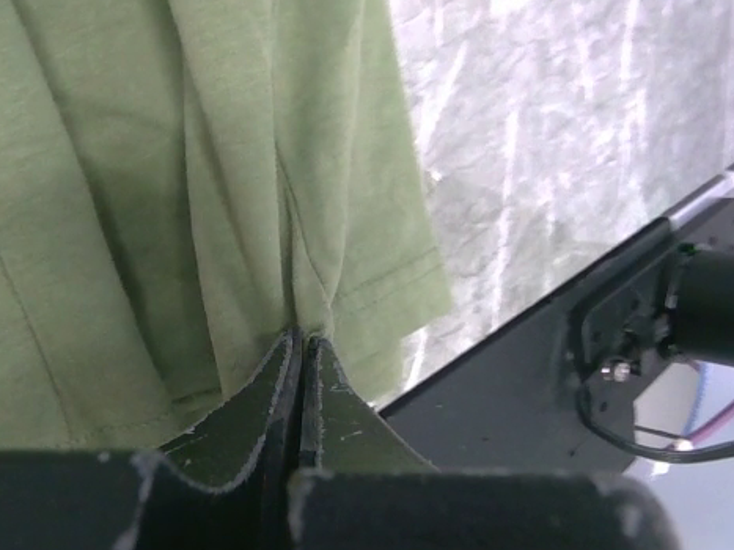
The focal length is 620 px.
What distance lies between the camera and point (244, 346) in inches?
6.68

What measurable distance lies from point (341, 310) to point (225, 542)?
157mm

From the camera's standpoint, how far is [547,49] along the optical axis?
10.78 inches

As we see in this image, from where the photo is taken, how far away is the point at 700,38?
374mm

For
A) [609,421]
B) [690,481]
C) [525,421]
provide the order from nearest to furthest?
[525,421] → [609,421] → [690,481]

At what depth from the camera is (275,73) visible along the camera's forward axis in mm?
175

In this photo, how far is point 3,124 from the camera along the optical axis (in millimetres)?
131

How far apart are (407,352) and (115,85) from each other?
0.454 ft

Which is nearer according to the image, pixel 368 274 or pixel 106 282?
pixel 106 282

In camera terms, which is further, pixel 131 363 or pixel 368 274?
pixel 368 274

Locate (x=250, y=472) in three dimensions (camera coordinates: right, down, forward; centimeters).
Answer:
(-1.3, 2.2, 6.8)

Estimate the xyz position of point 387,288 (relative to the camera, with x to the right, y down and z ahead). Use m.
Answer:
(0.007, 0.005, 0.218)

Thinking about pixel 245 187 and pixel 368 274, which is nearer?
pixel 245 187

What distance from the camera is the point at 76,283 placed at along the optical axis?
14.4cm

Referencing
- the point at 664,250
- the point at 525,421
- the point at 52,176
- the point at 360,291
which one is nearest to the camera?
the point at 52,176

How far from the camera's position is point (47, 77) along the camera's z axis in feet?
0.468

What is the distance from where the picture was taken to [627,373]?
322 mm

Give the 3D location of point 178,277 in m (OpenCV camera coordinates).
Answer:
(-0.053, 0.001, 0.170)

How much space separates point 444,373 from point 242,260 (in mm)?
114

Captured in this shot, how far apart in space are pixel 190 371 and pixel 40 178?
0.220 feet

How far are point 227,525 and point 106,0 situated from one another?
0.147 m

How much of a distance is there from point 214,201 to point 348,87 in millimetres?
56

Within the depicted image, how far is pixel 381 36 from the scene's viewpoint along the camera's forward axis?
8.00 inches
